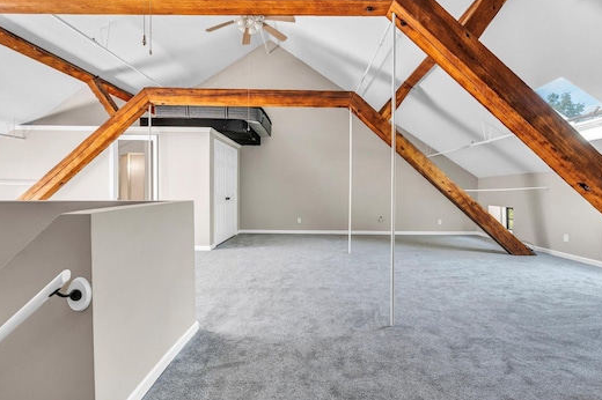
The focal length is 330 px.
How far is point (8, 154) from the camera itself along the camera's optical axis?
20.9 ft

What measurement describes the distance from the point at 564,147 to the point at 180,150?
5566 millimetres

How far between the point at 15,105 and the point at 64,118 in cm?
96

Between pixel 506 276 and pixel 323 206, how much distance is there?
456 centimetres

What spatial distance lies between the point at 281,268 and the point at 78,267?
324cm

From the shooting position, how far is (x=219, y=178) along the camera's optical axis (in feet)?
21.6

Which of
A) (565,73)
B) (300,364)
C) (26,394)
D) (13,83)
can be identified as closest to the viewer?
(26,394)

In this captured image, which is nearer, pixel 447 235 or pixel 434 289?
pixel 434 289

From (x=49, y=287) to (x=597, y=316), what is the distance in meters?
3.80

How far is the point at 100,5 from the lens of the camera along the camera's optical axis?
2.37 m

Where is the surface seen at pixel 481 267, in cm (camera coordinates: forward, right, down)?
(448, 248, 93)

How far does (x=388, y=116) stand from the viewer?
534cm

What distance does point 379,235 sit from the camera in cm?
787

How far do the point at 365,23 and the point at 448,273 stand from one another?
140 inches

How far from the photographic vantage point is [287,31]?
22.2 feet

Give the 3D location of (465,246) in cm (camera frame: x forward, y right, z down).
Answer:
(616, 312, 89)

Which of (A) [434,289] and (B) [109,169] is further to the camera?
(B) [109,169]

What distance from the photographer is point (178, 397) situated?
172cm

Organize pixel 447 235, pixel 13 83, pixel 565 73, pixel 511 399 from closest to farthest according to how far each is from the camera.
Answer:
pixel 511 399 < pixel 565 73 < pixel 13 83 < pixel 447 235

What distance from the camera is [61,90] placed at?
646 cm

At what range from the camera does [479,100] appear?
2.40 metres

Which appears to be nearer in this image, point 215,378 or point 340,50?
point 215,378

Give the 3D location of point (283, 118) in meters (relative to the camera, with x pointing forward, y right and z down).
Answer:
(7.97, -0.42, -1.95)
